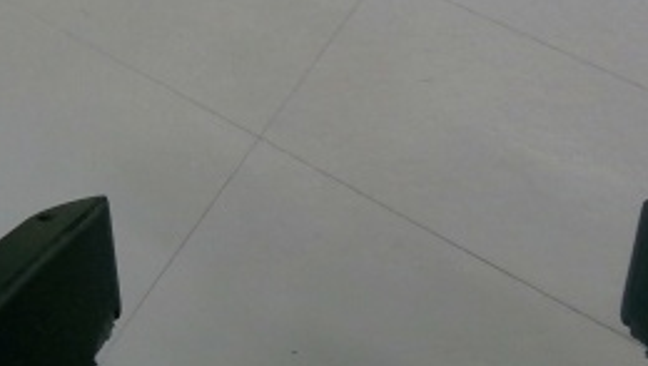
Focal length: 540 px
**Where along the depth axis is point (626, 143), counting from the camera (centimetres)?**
20 centimetres.

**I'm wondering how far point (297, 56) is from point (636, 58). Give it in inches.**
5 inches.

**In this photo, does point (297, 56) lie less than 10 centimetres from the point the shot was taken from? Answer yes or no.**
No.

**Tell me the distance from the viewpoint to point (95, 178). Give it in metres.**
0.20 metres.

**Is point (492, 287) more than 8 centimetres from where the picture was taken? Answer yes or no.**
Yes.

